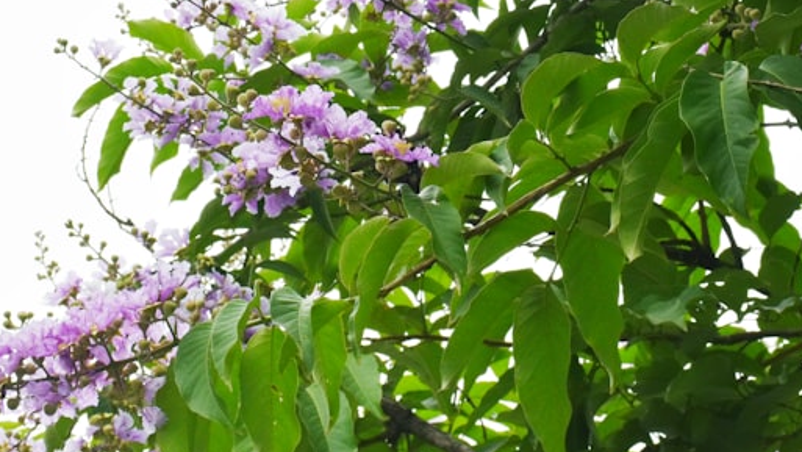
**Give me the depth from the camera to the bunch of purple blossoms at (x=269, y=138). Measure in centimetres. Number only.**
175.4

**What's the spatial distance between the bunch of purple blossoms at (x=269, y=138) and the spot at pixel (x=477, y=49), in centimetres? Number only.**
43.3

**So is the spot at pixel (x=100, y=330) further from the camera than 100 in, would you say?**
no

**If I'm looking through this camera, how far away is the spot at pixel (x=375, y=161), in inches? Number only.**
68.6

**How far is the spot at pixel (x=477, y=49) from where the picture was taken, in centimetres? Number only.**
215.1

